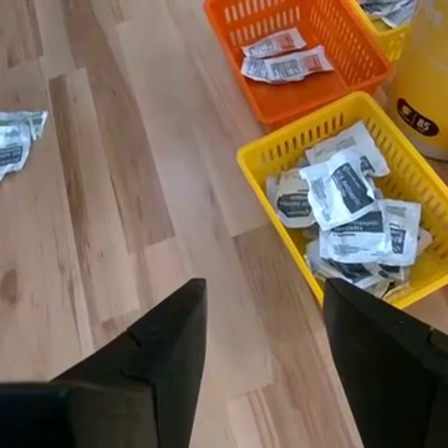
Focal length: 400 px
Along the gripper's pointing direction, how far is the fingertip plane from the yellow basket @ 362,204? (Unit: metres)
About 0.181 m

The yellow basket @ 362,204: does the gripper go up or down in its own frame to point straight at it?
Down

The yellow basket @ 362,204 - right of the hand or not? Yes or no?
Yes

